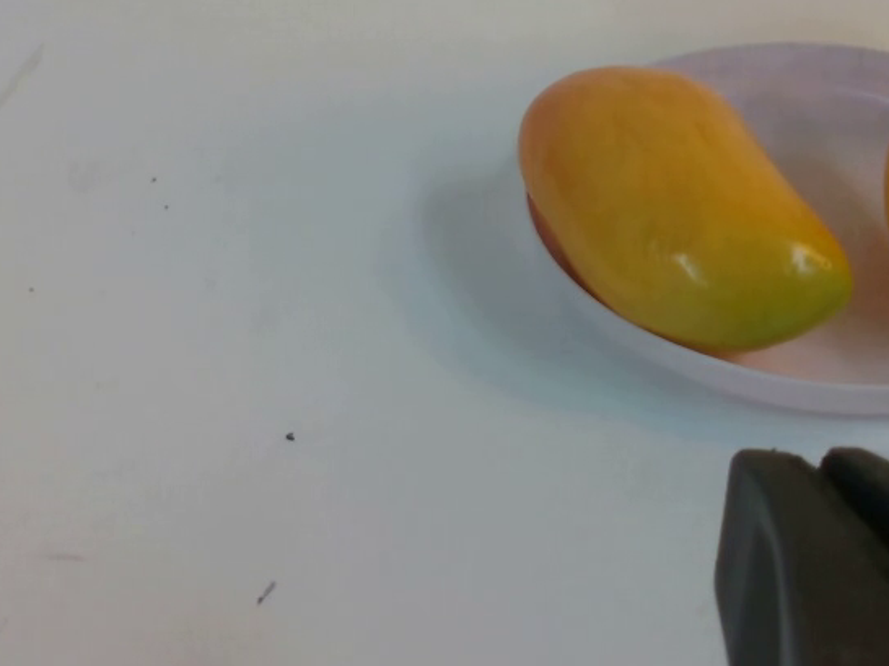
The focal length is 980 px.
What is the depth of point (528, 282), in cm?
33.1
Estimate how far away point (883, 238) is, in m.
0.328
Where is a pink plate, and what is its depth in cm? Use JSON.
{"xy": [819, 106], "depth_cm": 38.2}
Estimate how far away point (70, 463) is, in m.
0.289
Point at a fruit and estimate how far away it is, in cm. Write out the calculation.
Position in the image: (668, 212)
Endpoints: (583, 284), (759, 147)
Size in the image = √((759 - 583)² + (284 - 147)²) = 223 px
Physical size ≈ 6.2 cm
Depth = focal length · physical size / size in the image = 980 · 6.2 / 223 = 27.2 cm
